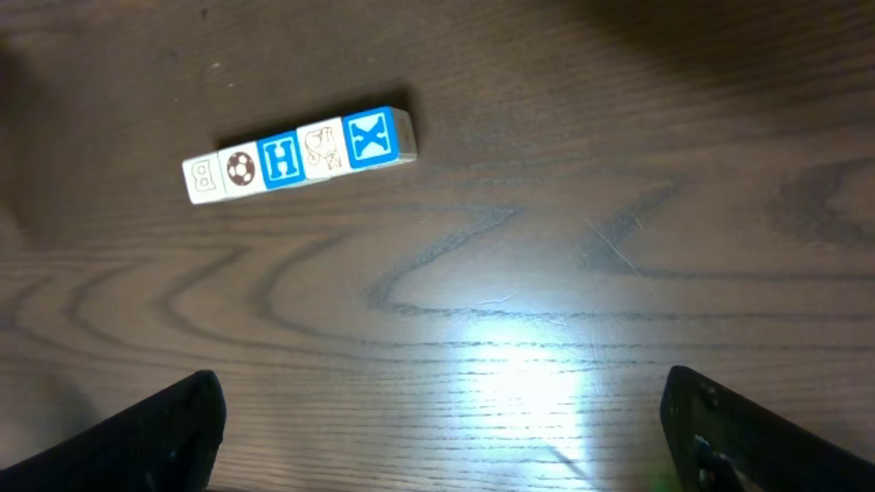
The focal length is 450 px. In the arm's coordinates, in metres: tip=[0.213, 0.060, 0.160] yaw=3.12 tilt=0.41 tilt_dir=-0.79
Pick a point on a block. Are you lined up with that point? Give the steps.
Block: at (378, 129)
Where the gripper would land: (523, 264)
Error right in the picture ~ -0.077 m
Error up in the picture ~ 0.074 m
Picture right, in the arm's axes = (cos(yaw), sin(yaw)) = (cos(3.12), sin(3.12)) = (-1.000, 0.022)
Picture up, in the arm's axes = (-sin(yaw), cos(yaw)) = (-0.022, -1.000)
Move = error right * picture right + error up * picture up = -0.077 * (-1.000, 0.022) + 0.074 * (-0.022, -1.000) = (0.075, -0.076) m
Goal = tip + move = (0.213, 0.060) + (0.075, -0.076) = (0.288, -0.016) m
Length of the move = sqrt(0.075**2 + (-0.076)**2) = 0.107 m
Lined up (within 0.02 m)? 0.107 >= 0.02, so no
